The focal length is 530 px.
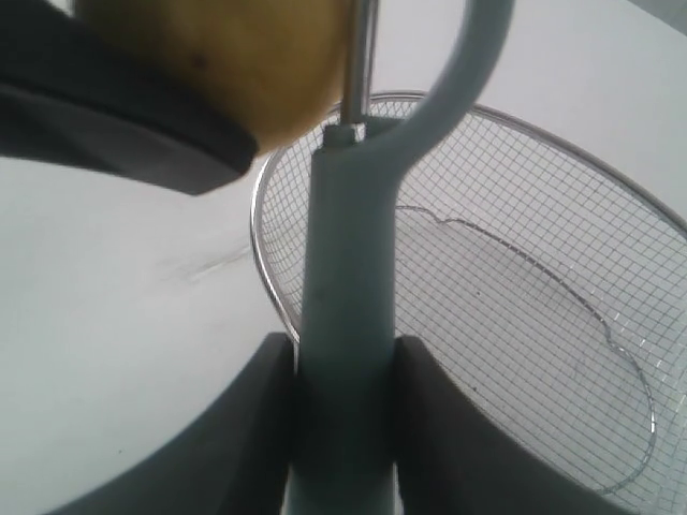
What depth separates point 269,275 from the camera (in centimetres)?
25.2

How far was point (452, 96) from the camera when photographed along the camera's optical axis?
0.101 meters

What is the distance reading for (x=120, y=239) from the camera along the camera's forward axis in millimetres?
322

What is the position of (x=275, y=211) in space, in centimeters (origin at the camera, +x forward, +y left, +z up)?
(30.3, 3.8, 1.3)

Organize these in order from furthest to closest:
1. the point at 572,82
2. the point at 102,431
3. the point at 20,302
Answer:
the point at 572,82
the point at 20,302
the point at 102,431

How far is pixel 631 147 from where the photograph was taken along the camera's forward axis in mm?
428

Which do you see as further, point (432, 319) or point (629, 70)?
point (629, 70)

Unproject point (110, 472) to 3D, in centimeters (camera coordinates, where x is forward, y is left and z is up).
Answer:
(25.6, 11.1, -11.4)

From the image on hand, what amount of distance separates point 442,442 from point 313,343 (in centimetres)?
3.3

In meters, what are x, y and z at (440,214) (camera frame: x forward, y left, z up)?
(0.364, -0.068, 0.014)

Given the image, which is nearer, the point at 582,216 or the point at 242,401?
the point at 242,401

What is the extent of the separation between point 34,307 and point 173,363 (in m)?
0.084

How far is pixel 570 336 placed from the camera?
0.328 metres

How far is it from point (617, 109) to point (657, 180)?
7.5 centimetres

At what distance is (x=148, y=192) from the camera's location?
1.123 feet

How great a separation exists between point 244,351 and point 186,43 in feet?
0.766

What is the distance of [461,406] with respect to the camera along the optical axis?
0.086 metres

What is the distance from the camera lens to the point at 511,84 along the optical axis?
450 mm

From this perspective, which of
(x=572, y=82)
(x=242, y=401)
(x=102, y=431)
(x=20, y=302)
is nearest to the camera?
(x=242, y=401)

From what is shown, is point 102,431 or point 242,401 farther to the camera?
point 102,431

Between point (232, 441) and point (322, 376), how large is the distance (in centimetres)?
2.7

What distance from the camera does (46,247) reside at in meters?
0.313

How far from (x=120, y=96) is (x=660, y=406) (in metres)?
0.340
